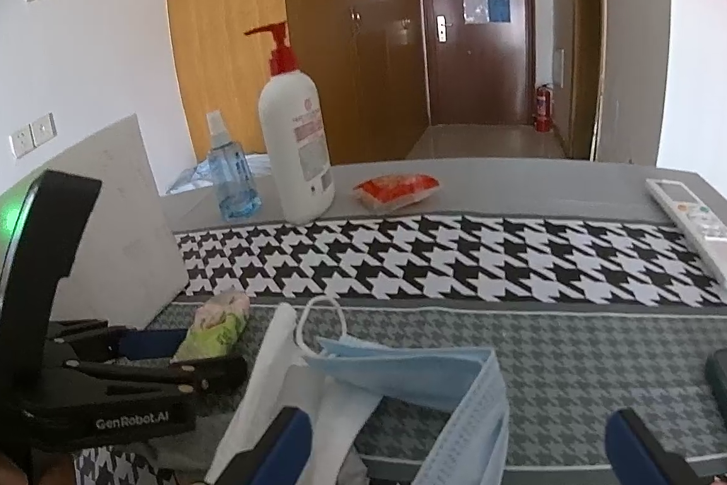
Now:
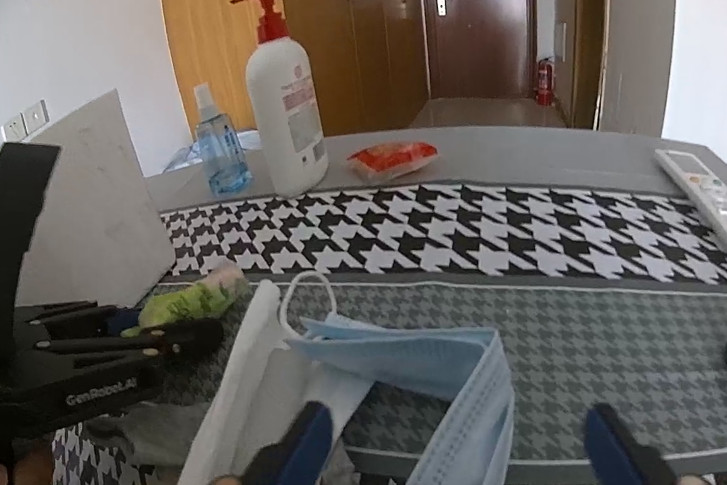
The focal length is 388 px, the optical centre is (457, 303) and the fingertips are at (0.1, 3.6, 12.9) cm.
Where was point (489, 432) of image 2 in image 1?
[487, 439]
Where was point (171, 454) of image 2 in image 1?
[193, 459]
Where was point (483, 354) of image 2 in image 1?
[480, 370]
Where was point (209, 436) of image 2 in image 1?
[233, 443]
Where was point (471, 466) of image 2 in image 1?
[471, 468]
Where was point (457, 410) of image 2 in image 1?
[457, 419]
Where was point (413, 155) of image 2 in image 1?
[416, 187]
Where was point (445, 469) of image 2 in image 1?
[447, 470]
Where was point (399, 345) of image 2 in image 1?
[404, 363]
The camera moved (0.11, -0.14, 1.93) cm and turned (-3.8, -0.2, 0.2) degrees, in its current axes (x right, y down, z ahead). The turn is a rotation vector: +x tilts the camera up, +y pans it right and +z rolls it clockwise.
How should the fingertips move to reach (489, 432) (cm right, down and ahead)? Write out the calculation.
Same point in image 1: (487, 439)
Lens distortion: small
Corrected for the turn = (487, 439) rotated by (3.8, 0.2, -0.2) degrees = (488, 411)
Shift in y = 411 - 432 = -21 px
Pixels from centre = 411 - 303 = 108 px
Depth = (focal length × move down - pixels from centre × move ahead) / shift = (388 × (-0.14) - 108 × 1.93) / (-21) = (-54.32 - 208.44) / (-21) = -262.76 / (-21) = 12.5 cm
Right of the camera ≈ 1.1 cm
Down from the camera ≈ 4.3 cm
From the fingertips = (right, down, depth) - fingertips = (1.1, 4.3, 12.5) - (0.1, 3.6, 12.9) = (1.0, 0.7, -0.4) cm
Is that point where the fingertips would close? yes
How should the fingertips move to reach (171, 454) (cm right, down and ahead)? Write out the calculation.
Same point in image 1: (193, 459)
Lens distortion: too large to triangulate
Depth ≈ 12.0 cm
Right of the camera ≈ -12.0 cm
Down from the camera ≈ 6.3 cm
From the fingertips = (right, down, depth) - fingertips = (-12.0, 6.3, 12.0) - (0.1, 3.6, 12.9) = (-12.1, 2.7, -0.9) cm
Is that point where the fingertips would close? no
